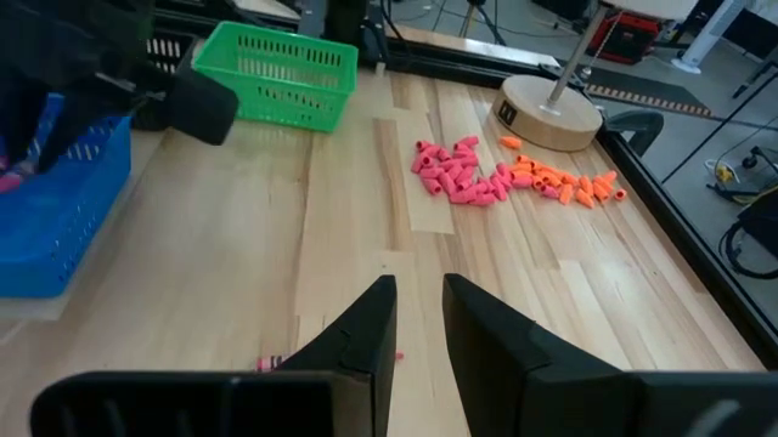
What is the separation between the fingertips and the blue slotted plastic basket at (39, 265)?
around 221 mm
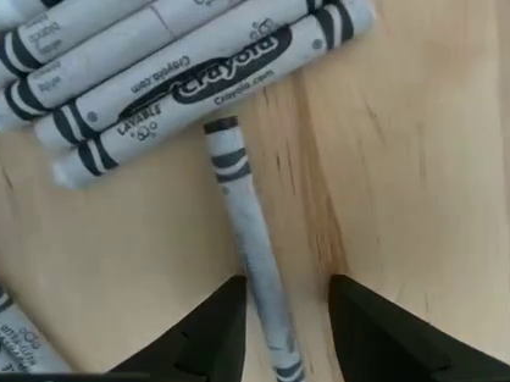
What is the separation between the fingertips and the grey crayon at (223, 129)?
around 47 mm
